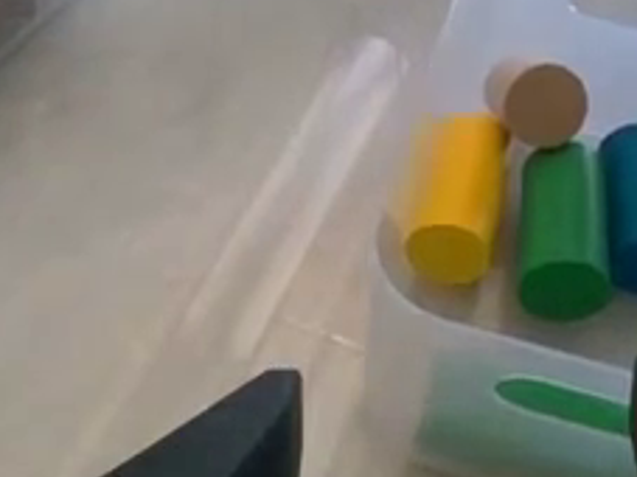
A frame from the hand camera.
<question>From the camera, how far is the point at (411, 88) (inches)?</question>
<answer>15.5 inches</answer>
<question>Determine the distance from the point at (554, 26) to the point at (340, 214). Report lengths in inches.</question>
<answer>4.3 inches</answer>
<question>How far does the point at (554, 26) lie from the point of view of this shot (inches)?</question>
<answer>13.7 inches</answer>
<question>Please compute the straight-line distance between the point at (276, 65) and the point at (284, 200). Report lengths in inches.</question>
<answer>3.1 inches</answer>
